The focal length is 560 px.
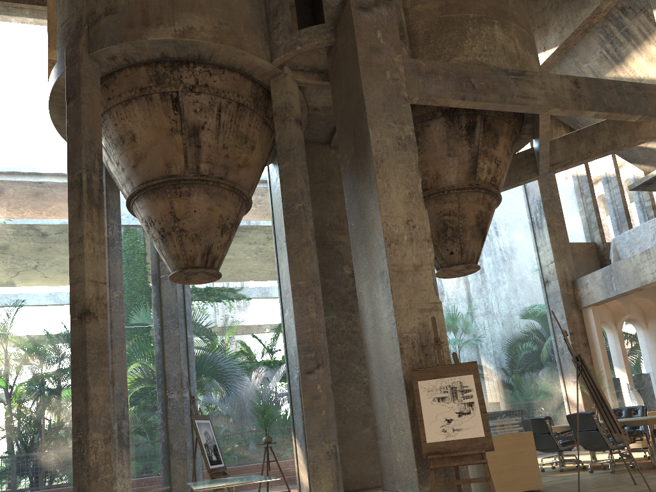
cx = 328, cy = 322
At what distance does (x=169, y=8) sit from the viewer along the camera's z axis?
760cm

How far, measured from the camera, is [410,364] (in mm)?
6332

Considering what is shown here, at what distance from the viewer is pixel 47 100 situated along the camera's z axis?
24189 mm

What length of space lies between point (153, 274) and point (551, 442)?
1316 inches

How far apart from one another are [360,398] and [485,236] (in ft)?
12.2

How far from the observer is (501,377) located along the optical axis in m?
54.3

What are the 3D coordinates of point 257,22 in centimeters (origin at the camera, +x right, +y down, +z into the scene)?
(-103, -437, 820)

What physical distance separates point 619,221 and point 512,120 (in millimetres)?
6739

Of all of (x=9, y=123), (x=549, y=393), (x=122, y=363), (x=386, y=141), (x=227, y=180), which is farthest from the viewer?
(x=549, y=393)

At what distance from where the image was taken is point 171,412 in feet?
35.7

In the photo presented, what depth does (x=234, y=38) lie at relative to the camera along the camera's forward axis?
7.85 m

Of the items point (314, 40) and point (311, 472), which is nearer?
point (311, 472)

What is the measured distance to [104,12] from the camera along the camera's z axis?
7.65 meters

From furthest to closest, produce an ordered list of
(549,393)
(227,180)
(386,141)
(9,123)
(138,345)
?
(549,393), (138,345), (9,123), (227,180), (386,141)

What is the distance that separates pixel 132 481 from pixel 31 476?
5908 mm

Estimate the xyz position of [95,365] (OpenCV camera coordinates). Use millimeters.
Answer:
(-2782, 518, 6726)

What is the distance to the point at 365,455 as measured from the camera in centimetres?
992

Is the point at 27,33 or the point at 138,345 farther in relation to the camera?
the point at 138,345

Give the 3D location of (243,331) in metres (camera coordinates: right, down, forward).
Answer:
(-7.77, 0.87, 51.95)

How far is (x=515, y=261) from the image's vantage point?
5743 centimetres

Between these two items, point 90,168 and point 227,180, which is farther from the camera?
point 227,180

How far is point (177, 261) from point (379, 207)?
11.6 ft

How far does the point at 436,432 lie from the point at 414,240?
2331 mm
